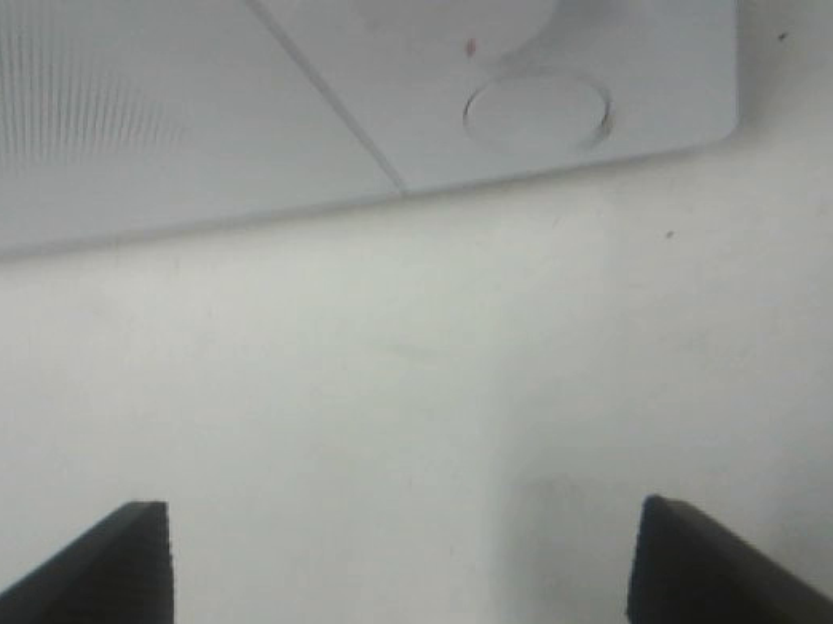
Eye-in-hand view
### Along the tool's pointing axis, how far past the tip is the round button seen at (543, 115)? Use m.
0.11 m

### Please state the horizontal and vertical adjustment that aligns the gripper's axis with the round button seen at (543, 115). Use m.
right by 0.04 m and up by 0.06 m

